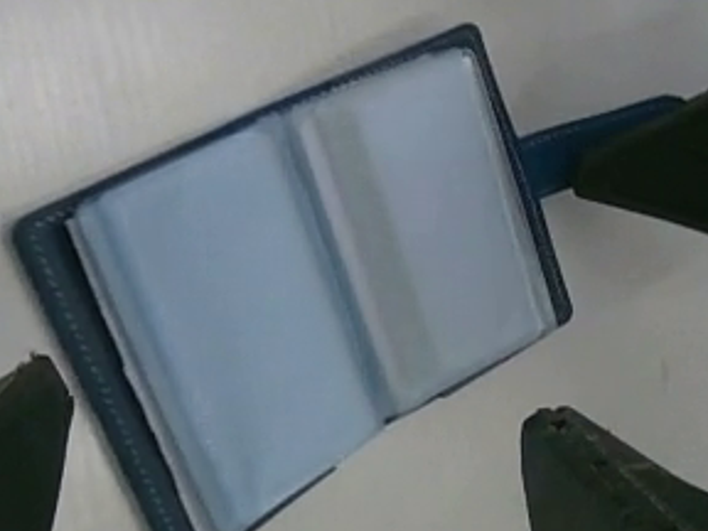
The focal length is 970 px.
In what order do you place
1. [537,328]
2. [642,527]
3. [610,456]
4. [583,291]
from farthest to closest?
[583,291]
[537,328]
[610,456]
[642,527]

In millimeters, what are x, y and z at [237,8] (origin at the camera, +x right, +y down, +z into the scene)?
(-32, -71, 268)

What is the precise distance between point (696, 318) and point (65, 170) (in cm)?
29.1

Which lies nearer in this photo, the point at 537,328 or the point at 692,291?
the point at 537,328

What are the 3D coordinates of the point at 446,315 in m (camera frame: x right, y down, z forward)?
(0.029, 0.016, 0.302)

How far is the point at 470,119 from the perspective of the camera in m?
0.307

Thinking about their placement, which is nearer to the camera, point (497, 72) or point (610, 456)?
point (610, 456)

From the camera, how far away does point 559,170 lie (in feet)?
1.063

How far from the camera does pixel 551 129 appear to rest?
0.325m

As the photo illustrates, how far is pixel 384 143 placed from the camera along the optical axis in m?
0.287

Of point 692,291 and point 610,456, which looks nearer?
point 610,456

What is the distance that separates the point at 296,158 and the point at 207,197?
3.1 centimetres

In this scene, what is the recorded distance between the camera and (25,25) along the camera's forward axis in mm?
228

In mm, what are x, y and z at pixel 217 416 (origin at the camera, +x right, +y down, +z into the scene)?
(-36, 40, 250)

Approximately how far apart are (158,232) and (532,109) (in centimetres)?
16.4

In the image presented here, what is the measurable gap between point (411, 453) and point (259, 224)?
0.315 ft

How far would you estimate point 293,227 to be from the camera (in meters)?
0.266

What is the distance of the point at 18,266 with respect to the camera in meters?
0.225

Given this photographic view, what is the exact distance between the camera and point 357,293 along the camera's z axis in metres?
0.280

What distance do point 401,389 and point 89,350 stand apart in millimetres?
99

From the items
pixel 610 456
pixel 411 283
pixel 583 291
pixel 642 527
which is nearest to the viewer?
pixel 642 527

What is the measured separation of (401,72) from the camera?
0.294 meters

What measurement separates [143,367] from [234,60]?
8.9cm
